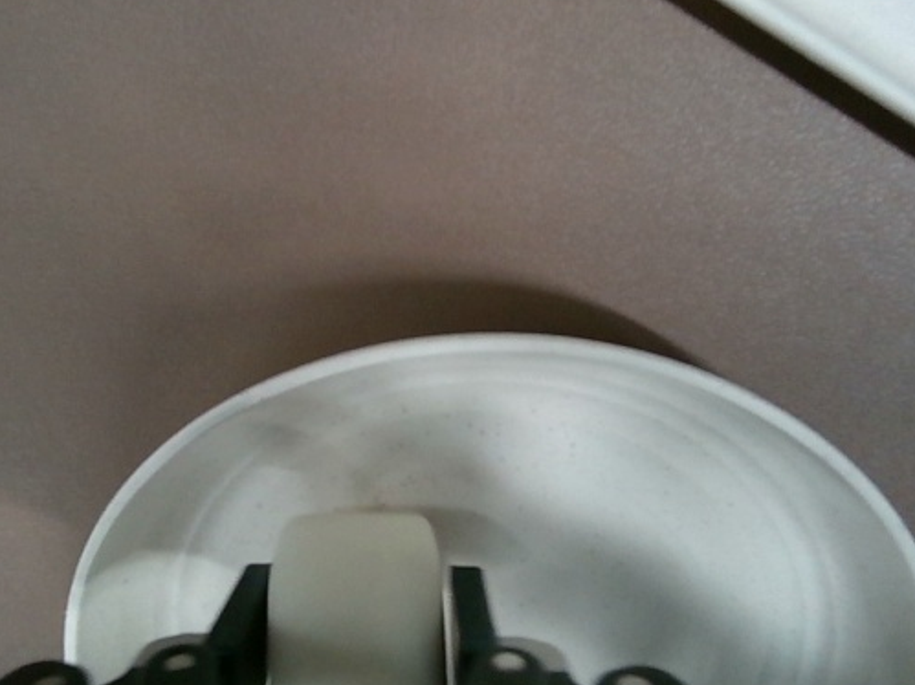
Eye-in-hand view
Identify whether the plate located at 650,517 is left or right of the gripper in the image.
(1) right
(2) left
(1)
